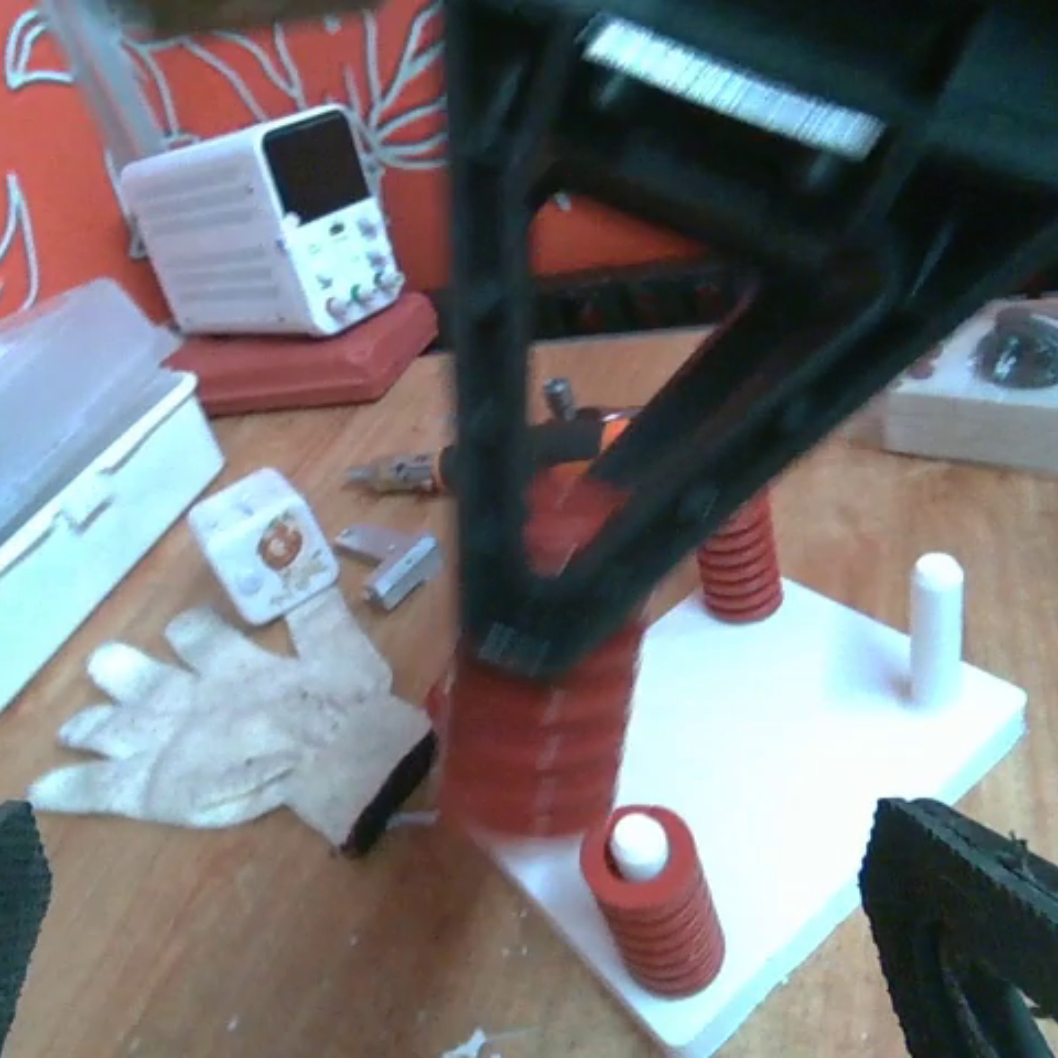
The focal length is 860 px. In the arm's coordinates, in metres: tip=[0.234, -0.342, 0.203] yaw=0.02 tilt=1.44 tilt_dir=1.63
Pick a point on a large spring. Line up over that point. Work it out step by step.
Large spring: pixel (545, 739)
Spot straight below the gripper: below the image
Offset right in the image ≈ 0.009 m
Offset up in the image ≈ 0.024 m
Image right, in the arm's axes = (cos(yaw), sin(yaw)) = (cos(0.02), sin(0.02)) = (1.000, 0.020)
Image up, in the arm's axes = (-sin(yaw), cos(yaw)) = (-0.020, 1.000)
Move = offset right × image right + offset up × image up = 0.009 × (1.000, 0.020) + 0.024 × (-0.020, 1.000) = (0.009, 0.024) m
New position = tip + move = (0.234, -0.342) + (0.009, 0.024) = (0.243, -0.318) m
Distance to move = √(0.009² + 0.024²) = 0.026 m
Lined up to begin with (within 0.02 m)? 0.026 ≥ 0.02, so no
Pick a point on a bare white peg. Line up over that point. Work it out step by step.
Bare white peg: pixel (937, 620)
Spot straight below the gripper: below the image
Offset right in the image ≈ 0.110 m
Offset up in the image ≈ 0.136 m
Image right, in the arm's axes = (cos(yaw), sin(yaw)) = (cos(0.02), sin(0.02)) = (1.000, 0.020)
Image up, in the arm's axes = (-sin(yaw), cos(yaw)) = (-0.020, 1.000)
Move = offset right × image right + offset up × image up = 0.110 × (1.000, 0.020) + 0.136 × (-0.020, 1.000) = (0.107, 0.138) m
New position = tip + move = (0.234, -0.342) + (0.107, 0.138) = (0.341, -0.204) m
Distance to move = √(0.107² + 0.138²) = 0.175 m
Lined up to begin with (within 0.02 m)? 0.175 ≥ 0.02, so no
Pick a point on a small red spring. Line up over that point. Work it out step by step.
Small red spring: pixel (651, 893)
Spot straight below the gripper: below the image
Offset right in the image ≈ 0.011 m
Offset up in the image ≈ 0.064 m
Image right, in the arm's axes = (cos(yaw), sin(yaw)) = (cos(0.02), sin(0.02)) = (1.000, 0.020)
Image up, in the arm's axes = (-sin(yaw), cos(yaw)) = (-0.020, 1.000)
Move = offset right × image right + offset up × image up = 0.011 × (1.000, 0.020) + 0.064 × (-0.020, 1.000) = (0.010, 0.064) m
New position = tip + move = (0.234, -0.342) + (0.010, 0.064) = (0.244, -0.278) m
Distance to move = √(0.010² + 0.064²) = 0.065 m
Lined up to begin with (within 0.02 m)? 0.065 ≥ 0.02, so no
